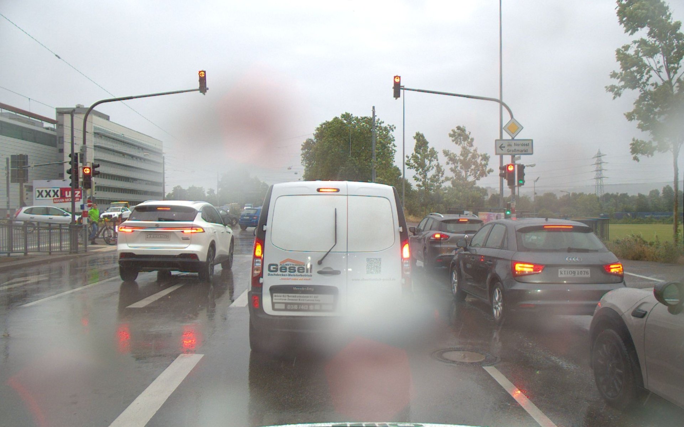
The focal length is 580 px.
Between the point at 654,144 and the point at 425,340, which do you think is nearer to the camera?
the point at 425,340

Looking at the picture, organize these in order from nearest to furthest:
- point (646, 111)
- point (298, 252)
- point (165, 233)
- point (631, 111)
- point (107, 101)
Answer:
point (298, 252) → point (165, 233) → point (646, 111) → point (631, 111) → point (107, 101)

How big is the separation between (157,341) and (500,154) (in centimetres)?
1617

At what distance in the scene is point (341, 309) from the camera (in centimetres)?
570

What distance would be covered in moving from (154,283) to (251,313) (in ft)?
20.3

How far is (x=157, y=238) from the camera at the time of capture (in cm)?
1117

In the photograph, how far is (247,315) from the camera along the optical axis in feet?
18.6

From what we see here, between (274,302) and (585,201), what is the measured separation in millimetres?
19523

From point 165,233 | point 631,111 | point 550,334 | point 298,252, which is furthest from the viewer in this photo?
point 631,111

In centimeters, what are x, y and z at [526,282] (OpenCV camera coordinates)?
(227, 87, 731)

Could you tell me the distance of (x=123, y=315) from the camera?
11.2 m

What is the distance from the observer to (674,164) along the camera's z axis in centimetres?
1672

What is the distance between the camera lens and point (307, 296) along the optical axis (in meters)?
5.69

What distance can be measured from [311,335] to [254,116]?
7.03ft

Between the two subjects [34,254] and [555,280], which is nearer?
[555,280]

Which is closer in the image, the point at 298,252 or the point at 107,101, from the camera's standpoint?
the point at 298,252

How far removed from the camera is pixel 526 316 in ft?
24.0

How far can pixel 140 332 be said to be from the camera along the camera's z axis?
438 inches

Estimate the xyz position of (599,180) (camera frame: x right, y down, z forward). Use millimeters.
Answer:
(9732, -1080, 22273)

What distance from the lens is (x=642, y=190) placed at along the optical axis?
21759mm

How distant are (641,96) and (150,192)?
47.1 ft

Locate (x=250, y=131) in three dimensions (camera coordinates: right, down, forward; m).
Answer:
(-0.97, -0.75, 5.75)

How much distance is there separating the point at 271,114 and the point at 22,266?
11.7 m
